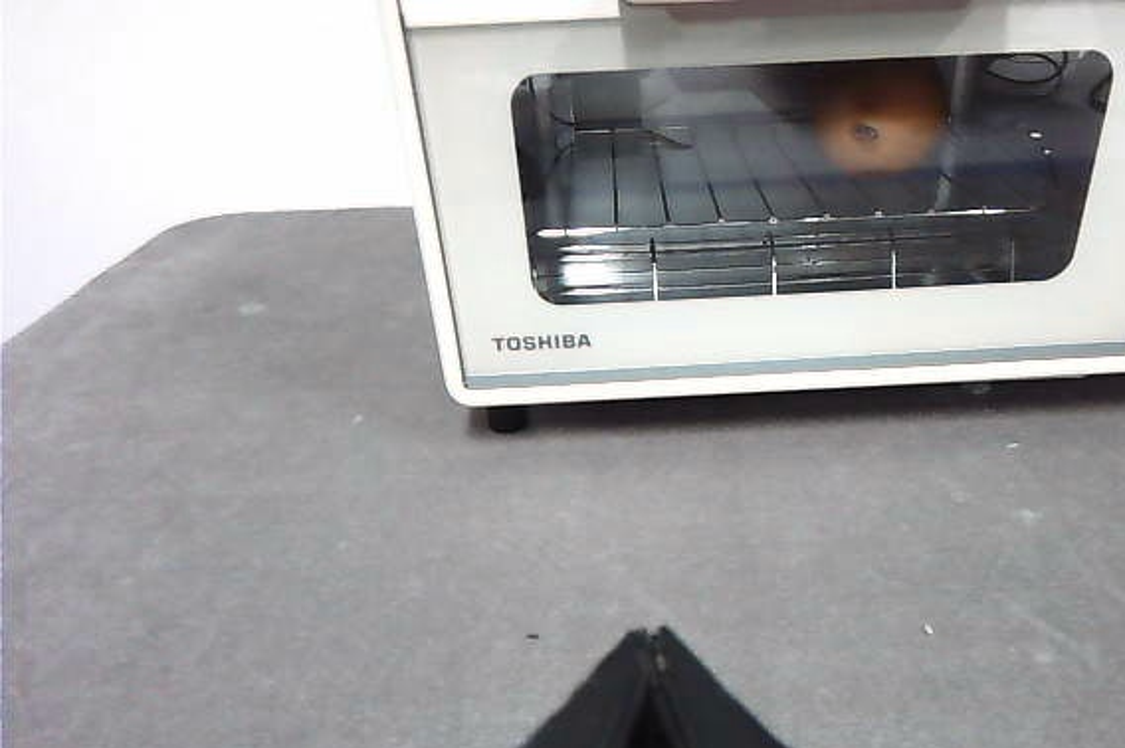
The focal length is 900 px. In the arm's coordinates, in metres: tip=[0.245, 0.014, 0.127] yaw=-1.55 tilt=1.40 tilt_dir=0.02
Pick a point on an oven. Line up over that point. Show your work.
Oven: at (767, 252)
Going straight down, the gripper lands: below the image
Gap right in the image ≈ 0.048 m
Gap up in the image ≈ 0.271 m
Image right, in the arm's axes = (cos(yaw), sin(yaw)) = (cos(-1.55), sin(-1.55)) = (0.021, -1.000)
Image up, in the arm's axes = (-sin(yaw), cos(yaw)) = (1.000, 0.021)
Move = gap right × image right + gap up × image up = 0.048 × (0.021, -1.000) + 0.271 × (1.000, 0.021) = (0.272, -0.042) m
Goal = tip + move = (0.245, 0.014) + (0.272, -0.042) = (0.517, -0.028) m
Length of the move = √(0.272² + (-0.042)²) = 0.275 m
Lined up already (within 0.02 m)? 0.275 ≥ 0.02, so no
